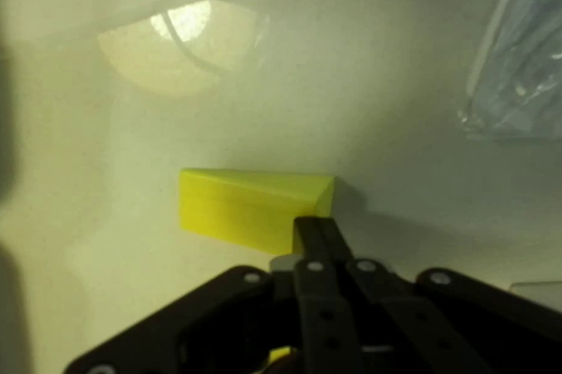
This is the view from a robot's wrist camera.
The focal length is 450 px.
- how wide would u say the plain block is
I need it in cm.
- 3.2 cm
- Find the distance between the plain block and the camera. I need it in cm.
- 18.2 cm
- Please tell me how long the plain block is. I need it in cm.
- 6.0 cm
